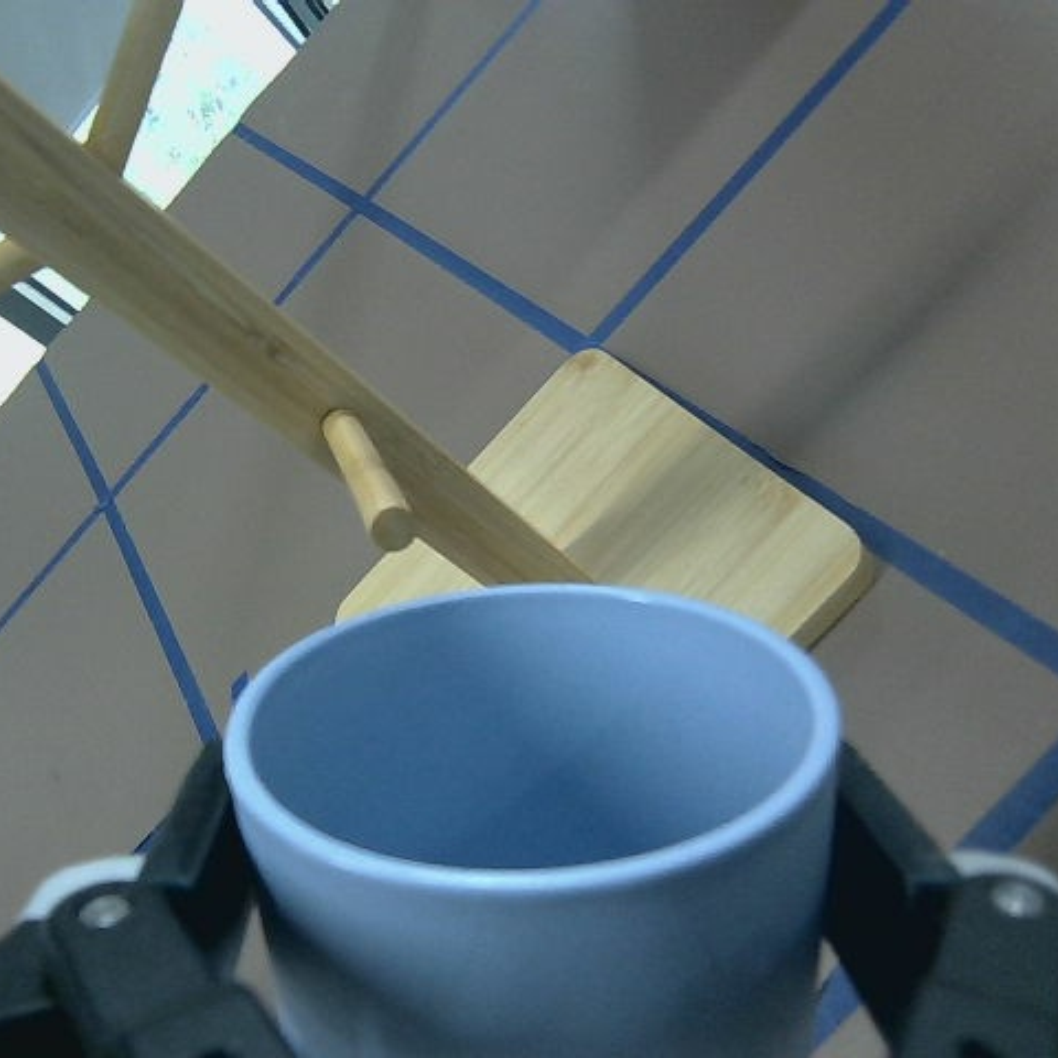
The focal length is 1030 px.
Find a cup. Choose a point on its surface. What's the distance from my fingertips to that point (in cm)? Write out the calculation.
Where the fingertips would meet: pixel (526, 775), depth ≈ 15.9 cm
Cup: pixel (534, 810), depth ≈ 17.2 cm
Ahead = object depth − fingertip depth = 17.2 − 15.9 = 1.3 cm
Right of the fingertips ≈ 0.2 cm
Down from the fingertips ≈ 0.9 cm
Straight-line distance = √(ahead² + right² + down²) = √(1.3² + 0.2² + 0.9²) = 1.6 cm
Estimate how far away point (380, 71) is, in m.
0.68
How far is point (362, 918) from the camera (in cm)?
10.7
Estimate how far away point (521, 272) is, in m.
0.49
